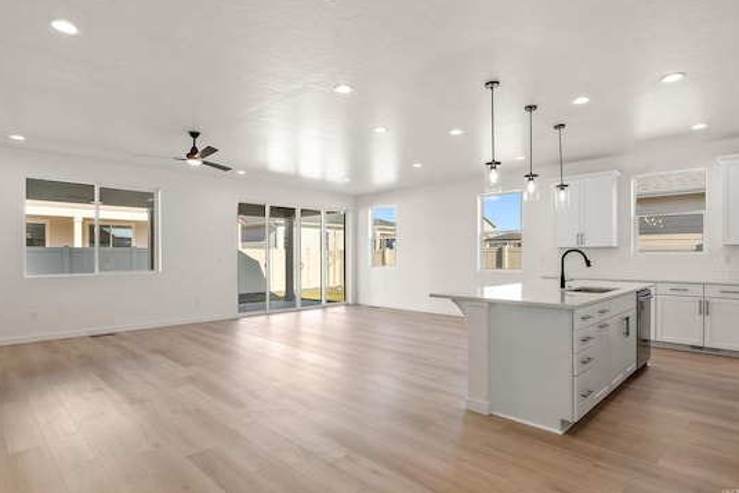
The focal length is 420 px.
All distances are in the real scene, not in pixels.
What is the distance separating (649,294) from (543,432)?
261 cm

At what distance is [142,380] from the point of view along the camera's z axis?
4183mm

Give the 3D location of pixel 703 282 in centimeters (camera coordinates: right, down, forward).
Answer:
(413, 44, 502)

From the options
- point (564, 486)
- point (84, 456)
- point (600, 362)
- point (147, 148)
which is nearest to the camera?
point (564, 486)

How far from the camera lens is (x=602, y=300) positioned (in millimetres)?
3289

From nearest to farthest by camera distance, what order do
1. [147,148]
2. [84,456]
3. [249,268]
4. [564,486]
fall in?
[564,486] → [84,456] → [147,148] → [249,268]

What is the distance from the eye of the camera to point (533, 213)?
7026mm

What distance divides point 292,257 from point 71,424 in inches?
240

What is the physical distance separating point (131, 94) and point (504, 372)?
4032 millimetres

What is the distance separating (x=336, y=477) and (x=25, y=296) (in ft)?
19.2

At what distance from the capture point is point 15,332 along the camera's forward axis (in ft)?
19.2

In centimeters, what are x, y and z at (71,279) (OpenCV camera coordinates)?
(-445, 49, 633)

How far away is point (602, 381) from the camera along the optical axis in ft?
11.0

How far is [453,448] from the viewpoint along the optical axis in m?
2.69

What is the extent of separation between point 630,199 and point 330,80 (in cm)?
490

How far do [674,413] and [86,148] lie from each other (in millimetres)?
7310

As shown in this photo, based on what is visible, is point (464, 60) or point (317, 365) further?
point (317, 365)

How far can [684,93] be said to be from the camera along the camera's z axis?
3.69 meters

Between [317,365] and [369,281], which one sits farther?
[369,281]

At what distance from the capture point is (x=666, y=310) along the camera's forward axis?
207 inches

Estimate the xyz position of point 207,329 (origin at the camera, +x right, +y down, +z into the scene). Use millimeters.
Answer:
(-2647, 1361, 6914)

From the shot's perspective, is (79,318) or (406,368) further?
(79,318)

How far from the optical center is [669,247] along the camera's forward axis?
5723 millimetres
